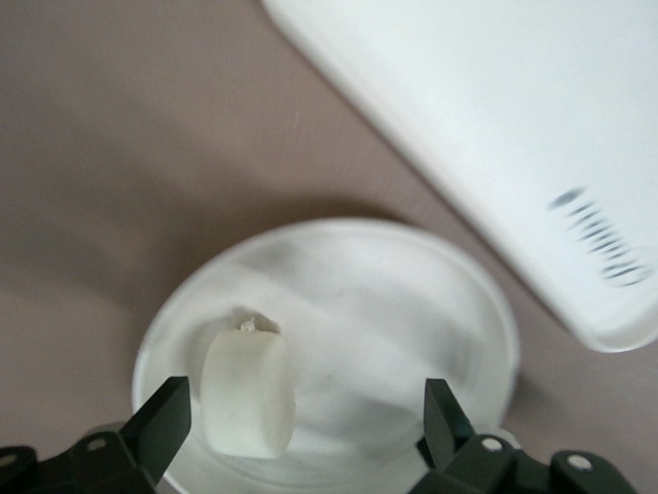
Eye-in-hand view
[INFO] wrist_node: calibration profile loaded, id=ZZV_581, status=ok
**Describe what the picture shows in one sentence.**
A slightly blurry close view shows a pale, rounded, cylinder-like object on a round white dish, with two black gripper fingers at the bottom and a smooth white object with dark markings at the upper right.

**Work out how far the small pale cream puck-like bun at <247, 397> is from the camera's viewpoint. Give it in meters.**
0.174 metres

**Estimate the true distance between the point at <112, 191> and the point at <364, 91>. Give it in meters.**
0.120 metres

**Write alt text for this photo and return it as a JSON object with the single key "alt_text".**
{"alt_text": "A pale, rounded object on a round white dish, with black gripper fingers in the foreground and a white object at the upper right"}

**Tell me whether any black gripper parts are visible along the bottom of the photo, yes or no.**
Yes, black gripper parts are visible along the bottom.

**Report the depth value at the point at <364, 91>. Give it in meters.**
0.170 metres

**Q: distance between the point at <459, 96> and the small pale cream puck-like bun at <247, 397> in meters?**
0.163 metres

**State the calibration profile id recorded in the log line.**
ZZV_581

